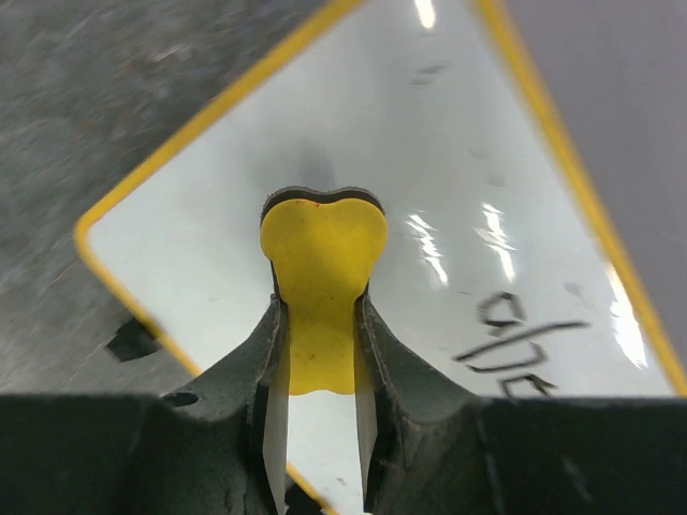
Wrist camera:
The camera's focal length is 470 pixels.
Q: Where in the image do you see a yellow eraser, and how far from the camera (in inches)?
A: (x=322, y=258), 5.3in
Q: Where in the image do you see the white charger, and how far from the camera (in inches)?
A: Not found
